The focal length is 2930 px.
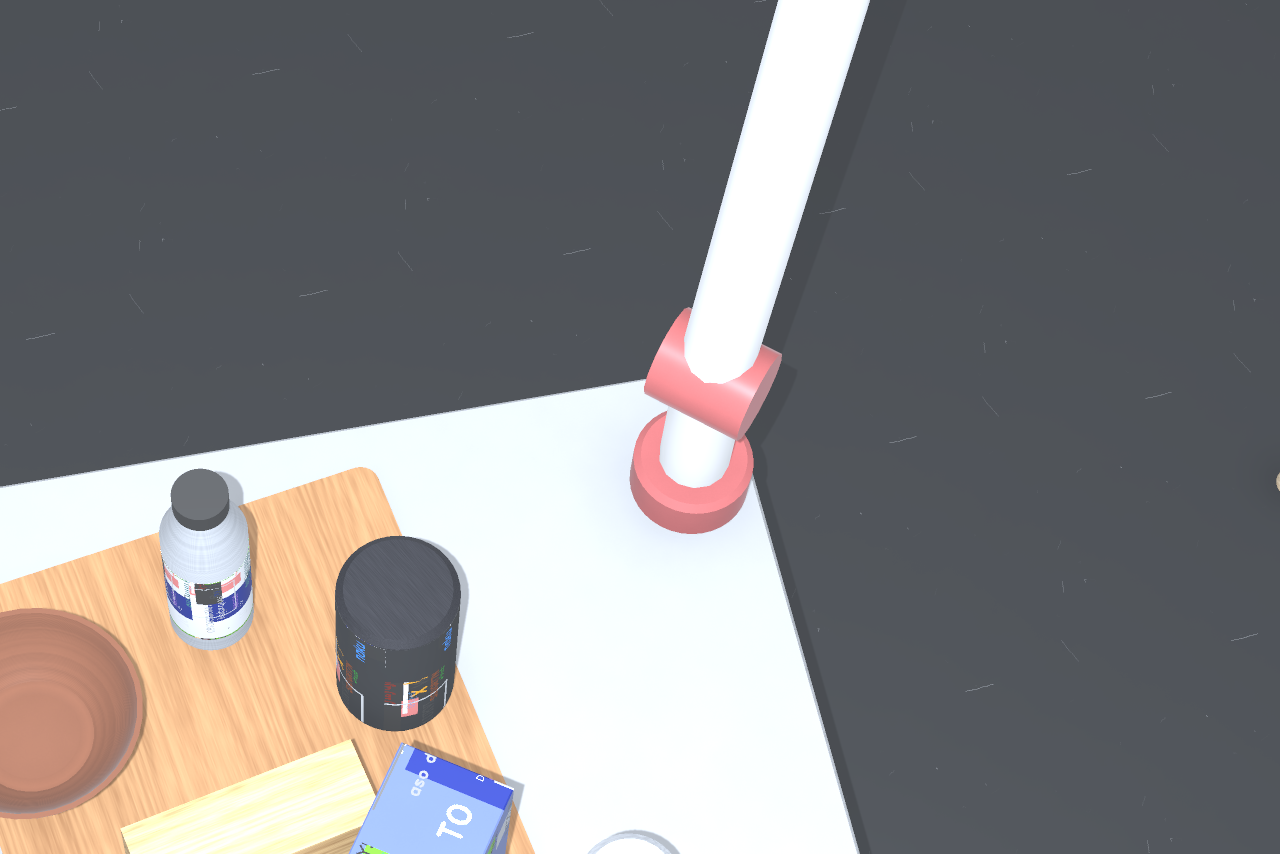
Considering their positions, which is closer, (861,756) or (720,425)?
(720,425)

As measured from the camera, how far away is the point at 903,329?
2482 millimetres

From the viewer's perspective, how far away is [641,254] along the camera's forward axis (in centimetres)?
249.4

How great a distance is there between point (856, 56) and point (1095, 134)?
223 mm

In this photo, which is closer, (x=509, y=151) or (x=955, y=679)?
(x=955, y=679)

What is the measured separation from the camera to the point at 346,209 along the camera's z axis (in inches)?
98.02

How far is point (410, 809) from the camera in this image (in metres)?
1.441

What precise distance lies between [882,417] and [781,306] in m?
0.132

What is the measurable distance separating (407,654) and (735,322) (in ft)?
0.802

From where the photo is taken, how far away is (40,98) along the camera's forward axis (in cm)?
251.5

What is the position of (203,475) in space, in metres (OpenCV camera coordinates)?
(-0.228, 0.025, 1.527)

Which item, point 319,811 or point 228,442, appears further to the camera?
point 228,442

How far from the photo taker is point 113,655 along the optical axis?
160.0 centimetres

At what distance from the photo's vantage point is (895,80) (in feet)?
8.536

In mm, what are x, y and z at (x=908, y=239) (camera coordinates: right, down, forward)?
(232, -162, 2525)

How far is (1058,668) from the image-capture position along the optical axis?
7.702 ft

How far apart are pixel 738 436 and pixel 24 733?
42.4cm
